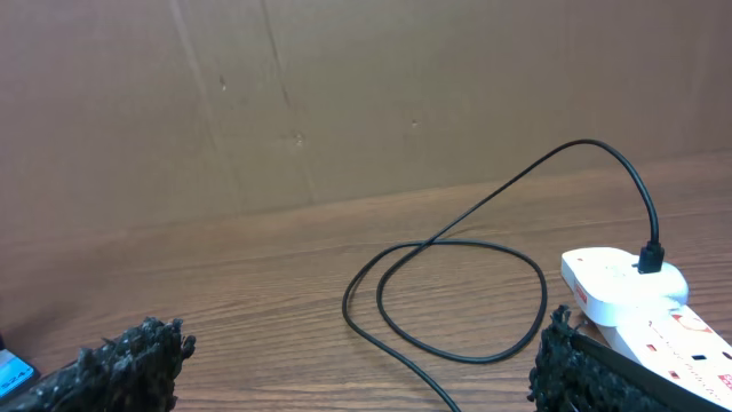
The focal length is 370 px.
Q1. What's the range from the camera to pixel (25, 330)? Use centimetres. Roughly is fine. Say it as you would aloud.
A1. Forty-seven centimetres.

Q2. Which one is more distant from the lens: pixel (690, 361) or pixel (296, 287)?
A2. Pixel (296, 287).

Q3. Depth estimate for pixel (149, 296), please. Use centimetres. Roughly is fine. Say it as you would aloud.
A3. Forty-nine centimetres.

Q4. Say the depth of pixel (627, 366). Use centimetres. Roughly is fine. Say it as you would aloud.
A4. Seven centimetres.

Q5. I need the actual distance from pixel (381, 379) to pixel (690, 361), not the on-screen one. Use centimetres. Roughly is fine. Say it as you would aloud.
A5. Twenty-one centimetres.

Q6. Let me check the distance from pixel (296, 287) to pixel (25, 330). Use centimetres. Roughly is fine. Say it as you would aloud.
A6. Thirty-six centimetres.

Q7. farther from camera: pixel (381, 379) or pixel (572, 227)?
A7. Pixel (572, 227).

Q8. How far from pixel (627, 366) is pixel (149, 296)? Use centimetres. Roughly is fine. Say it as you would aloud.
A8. Fifty-four centimetres.

